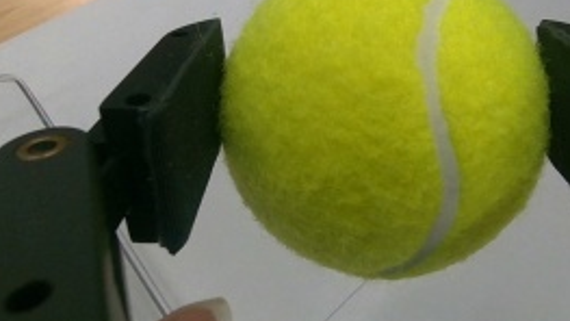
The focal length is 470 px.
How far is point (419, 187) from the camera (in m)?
0.08
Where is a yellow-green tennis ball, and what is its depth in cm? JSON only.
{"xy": [384, 87], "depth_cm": 8.1}
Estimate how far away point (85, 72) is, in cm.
32.0
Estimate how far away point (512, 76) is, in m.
0.09
